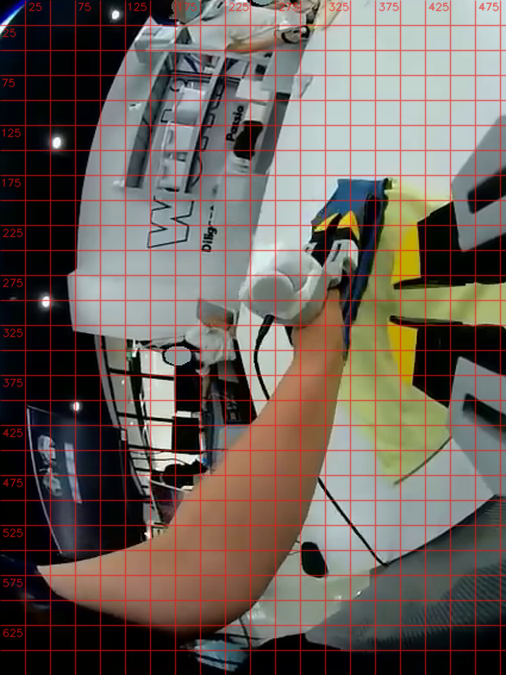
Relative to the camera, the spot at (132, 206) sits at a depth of 224 centimeters.
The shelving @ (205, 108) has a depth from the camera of 139 centimeters.
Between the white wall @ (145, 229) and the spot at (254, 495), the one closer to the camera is the spot at (254, 495).
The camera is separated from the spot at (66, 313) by 255 centimeters.
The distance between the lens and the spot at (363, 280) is 33 centimeters.
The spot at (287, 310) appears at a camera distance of 23 centimeters.
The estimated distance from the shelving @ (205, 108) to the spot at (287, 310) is 220 centimeters.
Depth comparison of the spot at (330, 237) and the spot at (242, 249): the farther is the spot at (242, 249).
